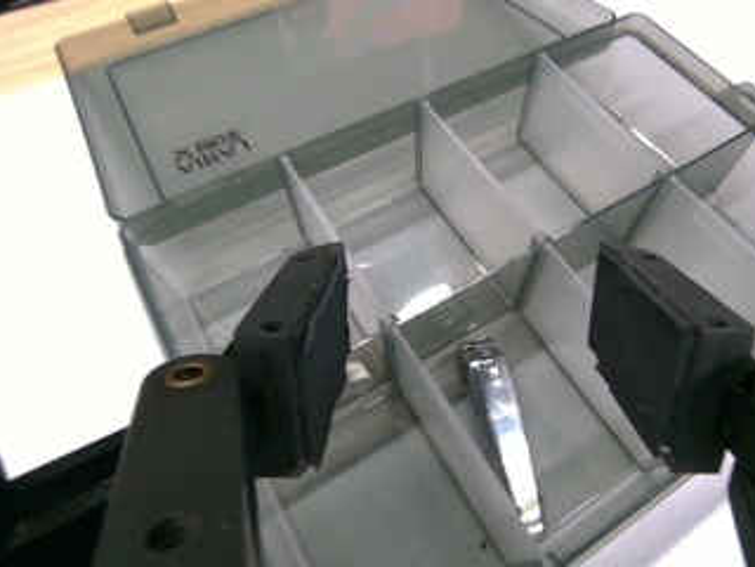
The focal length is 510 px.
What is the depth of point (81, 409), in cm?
15.4
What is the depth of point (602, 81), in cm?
21.3
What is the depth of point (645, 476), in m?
0.15
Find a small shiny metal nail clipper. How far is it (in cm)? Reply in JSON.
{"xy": [503, 428], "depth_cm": 15.0}
